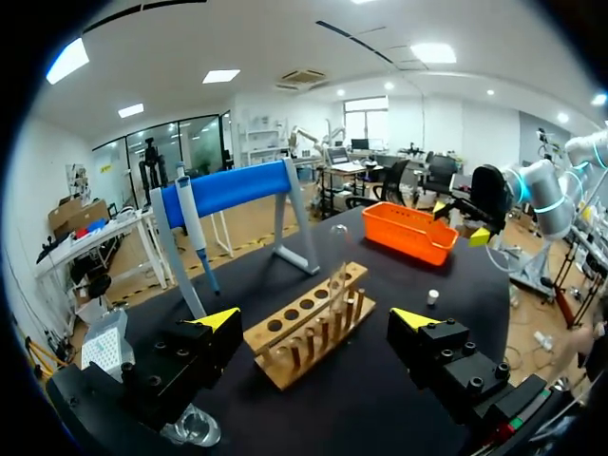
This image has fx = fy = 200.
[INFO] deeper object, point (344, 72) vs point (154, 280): point (344, 72)
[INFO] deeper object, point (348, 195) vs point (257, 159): point (257, 159)
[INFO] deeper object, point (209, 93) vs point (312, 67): point (209, 93)
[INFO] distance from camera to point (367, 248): 1.9ft
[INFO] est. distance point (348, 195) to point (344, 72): 9.1ft
